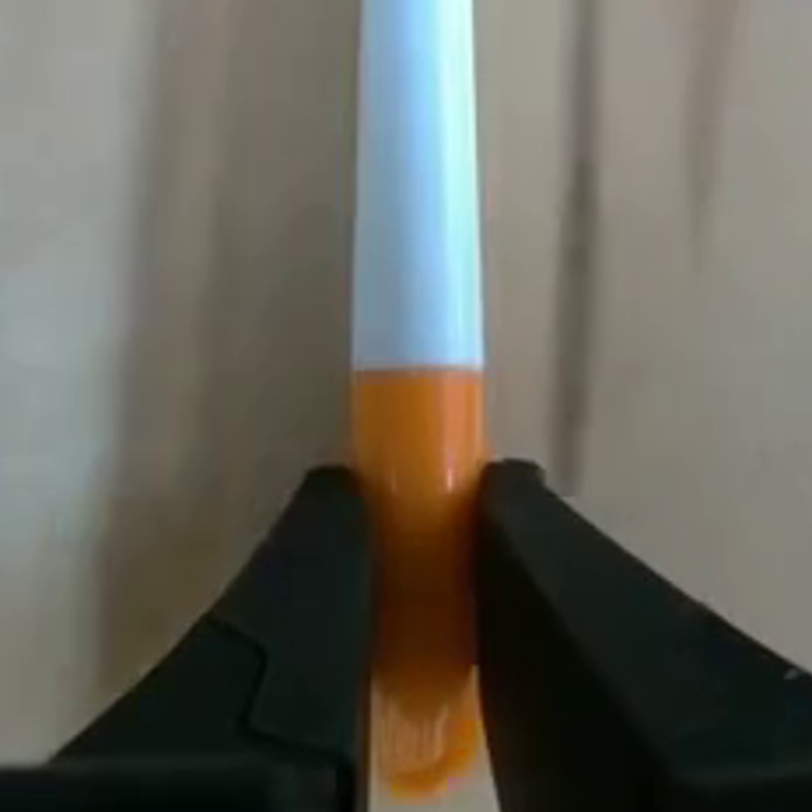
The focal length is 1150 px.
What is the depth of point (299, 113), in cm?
11.5
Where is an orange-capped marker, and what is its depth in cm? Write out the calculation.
Location: (418, 257)
Edge pixels: (355, 318), (481, 318)
Size in the image = 481 - 355 = 126 px
True size: about 1.1 cm
Depth = focal length * true size / size in the image = 1150 * 1.1 / 126 = 10.0 cm
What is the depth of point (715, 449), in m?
0.117
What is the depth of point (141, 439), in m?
0.111
